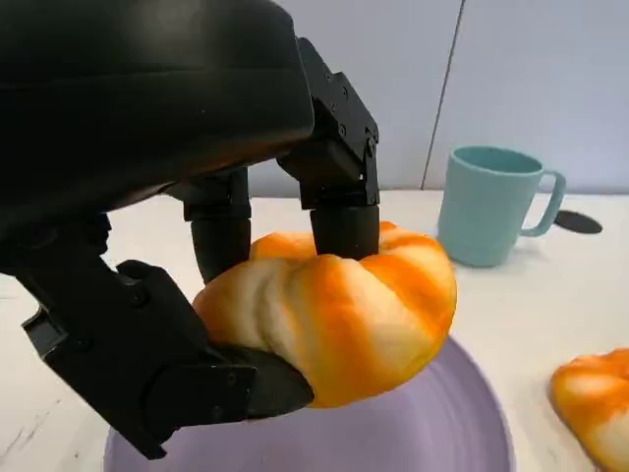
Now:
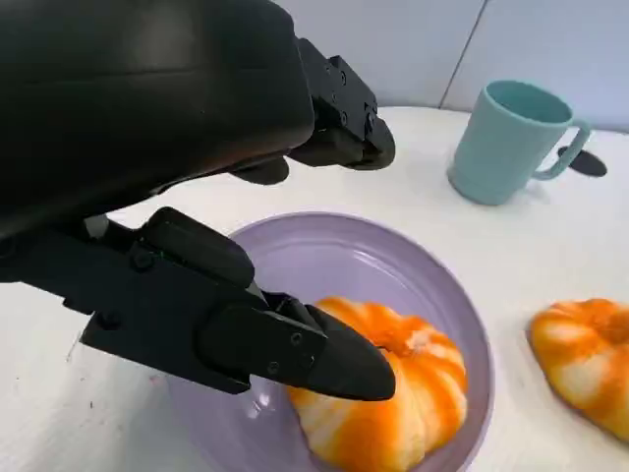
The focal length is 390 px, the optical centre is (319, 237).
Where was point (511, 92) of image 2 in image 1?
[481, 157]
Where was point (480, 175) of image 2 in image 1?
[466, 236]
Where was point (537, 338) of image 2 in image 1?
[560, 397]
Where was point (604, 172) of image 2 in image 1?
[599, 230]
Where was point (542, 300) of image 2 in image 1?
[558, 358]
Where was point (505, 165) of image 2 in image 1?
[489, 222]
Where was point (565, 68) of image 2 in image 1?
[533, 139]
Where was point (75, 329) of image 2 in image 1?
[19, 422]
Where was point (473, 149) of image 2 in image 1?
[453, 211]
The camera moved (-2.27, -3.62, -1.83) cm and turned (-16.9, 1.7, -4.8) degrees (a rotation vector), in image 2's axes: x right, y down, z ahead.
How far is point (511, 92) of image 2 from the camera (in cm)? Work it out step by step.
Same point in image 1: (481, 157)
Lens distortion: small
Without the rotation = (481, 157) rotated by (16.9, -1.7, 4.8) degrees = (496, 43)
Disparity in y = 43 - 92 = -49 px
Pixels from centre = 43 - 237 = -194 px
Depth = (focal length * move down - pixels from centre * move ahead) / disparity = (390 * (-3.62) - (-194) * (-1.83)) / (-49) = (-1411.8 - 355.02) / (-49) = -1766.82 / (-49) = 36.1 cm
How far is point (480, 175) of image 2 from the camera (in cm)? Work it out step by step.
Same point in image 1: (466, 236)
Lens distortion: small
Without the rotation = (466, 236) rotated by (16.9, -1.7, 4.8) degrees = (463, 131)
Disparity in y = 131 - 175 = -44 px
Pixels from centre = 131 - 237 = -106 px
Depth = (focal length * move down - pixels from centre * move ahead) / disparity = (390 * (-3.62) - (-106) * (-1.83)) / (-44) = (-1411.8 - 193.98) / (-44) = -1605.78 / (-44) = 36.5 cm
